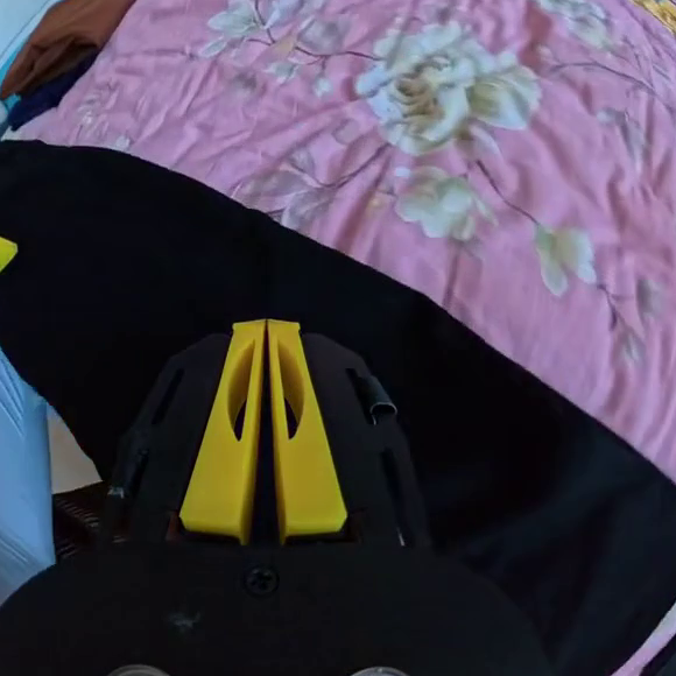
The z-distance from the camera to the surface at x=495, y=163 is two hundred sixty-three millimetres.
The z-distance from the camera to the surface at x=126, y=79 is three hundred fifty-eight millimetres.
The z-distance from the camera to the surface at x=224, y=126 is three hundred twenty millimetres.
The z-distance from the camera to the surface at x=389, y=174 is two hundred seventy-nine millimetres.
